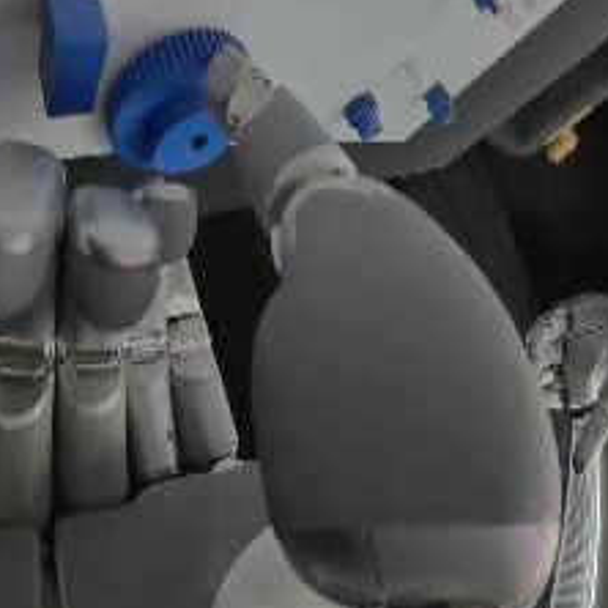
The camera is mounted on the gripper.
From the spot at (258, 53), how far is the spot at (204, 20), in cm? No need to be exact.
3 centimeters.

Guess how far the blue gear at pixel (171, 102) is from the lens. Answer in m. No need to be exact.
0.11 meters.

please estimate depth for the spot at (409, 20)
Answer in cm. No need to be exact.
17 centimeters.

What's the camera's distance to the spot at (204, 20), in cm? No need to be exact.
11 centimeters.

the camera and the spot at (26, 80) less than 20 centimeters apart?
Yes.

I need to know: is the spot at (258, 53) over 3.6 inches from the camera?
Yes.

